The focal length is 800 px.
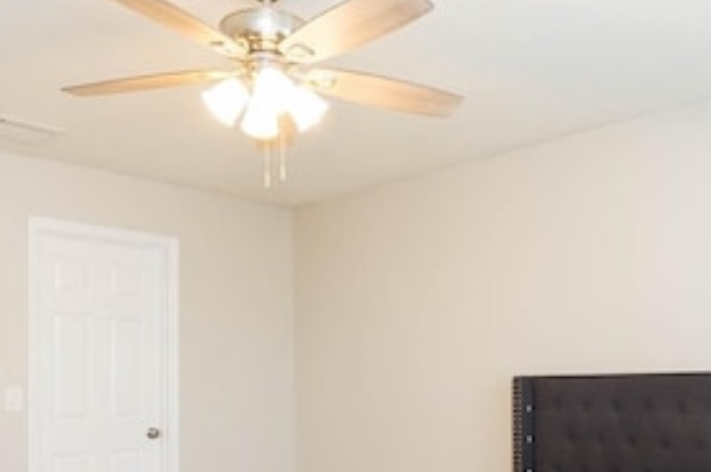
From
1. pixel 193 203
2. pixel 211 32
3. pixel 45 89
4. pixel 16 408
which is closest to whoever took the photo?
pixel 211 32

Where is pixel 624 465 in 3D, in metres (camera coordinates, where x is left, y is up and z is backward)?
(-1.27, -1.08, -3.58)

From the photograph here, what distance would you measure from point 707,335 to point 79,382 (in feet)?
11.0

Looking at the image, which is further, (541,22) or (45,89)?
(45,89)

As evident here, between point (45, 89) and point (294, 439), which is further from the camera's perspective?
point (294, 439)

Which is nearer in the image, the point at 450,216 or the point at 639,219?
the point at 639,219

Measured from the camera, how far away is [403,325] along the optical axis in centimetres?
486

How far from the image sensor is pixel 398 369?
4.85 m

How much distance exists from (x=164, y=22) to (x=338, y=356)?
3370 millimetres

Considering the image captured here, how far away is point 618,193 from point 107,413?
10.1ft

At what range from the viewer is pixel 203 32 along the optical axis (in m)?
2.27

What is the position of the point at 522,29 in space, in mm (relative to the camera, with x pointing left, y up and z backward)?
(-597, 710, -2947)

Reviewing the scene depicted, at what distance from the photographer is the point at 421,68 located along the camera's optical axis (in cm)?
328

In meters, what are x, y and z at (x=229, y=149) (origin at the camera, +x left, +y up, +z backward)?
(0.66, 0.43, -4.36)

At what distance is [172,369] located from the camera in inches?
192

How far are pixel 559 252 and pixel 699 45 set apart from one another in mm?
1351

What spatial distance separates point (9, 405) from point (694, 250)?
353cm

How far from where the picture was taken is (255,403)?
5284 mm

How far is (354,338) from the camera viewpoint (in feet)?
16.9

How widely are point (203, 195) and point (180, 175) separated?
385mm

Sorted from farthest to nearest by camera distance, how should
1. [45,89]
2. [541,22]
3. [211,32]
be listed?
1. [45,89]
2. [541,22]
3. [211,32]

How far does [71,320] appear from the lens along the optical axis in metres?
4.55

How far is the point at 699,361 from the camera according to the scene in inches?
139
